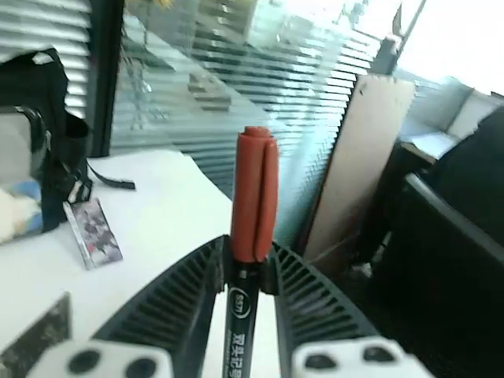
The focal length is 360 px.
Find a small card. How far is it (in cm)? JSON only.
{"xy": [93, 232], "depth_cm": 43.9}
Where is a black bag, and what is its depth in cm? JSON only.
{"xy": [39, 110], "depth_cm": 37.4}
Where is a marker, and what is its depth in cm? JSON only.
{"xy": [253, 189], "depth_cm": 12.0}
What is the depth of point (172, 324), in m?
0.09
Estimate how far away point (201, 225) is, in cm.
58.0
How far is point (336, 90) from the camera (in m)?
1.04
